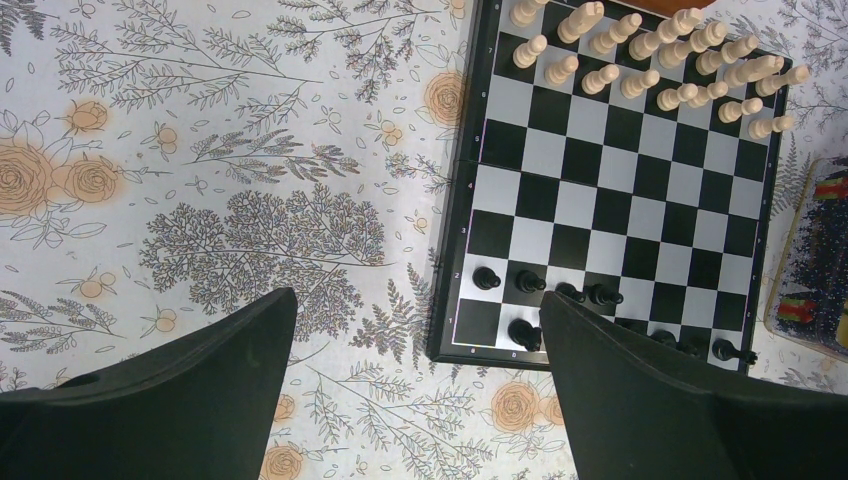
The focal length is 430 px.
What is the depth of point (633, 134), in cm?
32.8
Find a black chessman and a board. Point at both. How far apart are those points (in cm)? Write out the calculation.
Black chessman: at (725, 352), depth ~ 34.4 cm
Board: at (610, 194), depth ~ 32.5 cm
Gap across the image ~ 16.2 cm
Depth gap = 34.4 - 32.5 = 1.9 cm
Distance = sqrt(gap across the image**2 + depth gap**2) = sqrt(16.2**2 + 1.9**2) = 16.3 cm
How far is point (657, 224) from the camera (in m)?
0.34
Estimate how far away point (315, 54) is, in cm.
29.0
